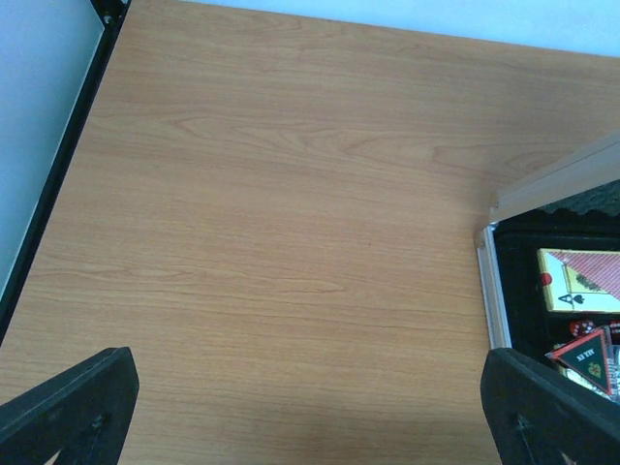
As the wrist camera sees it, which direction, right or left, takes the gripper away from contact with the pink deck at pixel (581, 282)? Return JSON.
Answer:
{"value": "left"}
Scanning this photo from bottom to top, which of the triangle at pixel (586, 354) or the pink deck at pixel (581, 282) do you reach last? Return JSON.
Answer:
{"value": "the pink deck"}
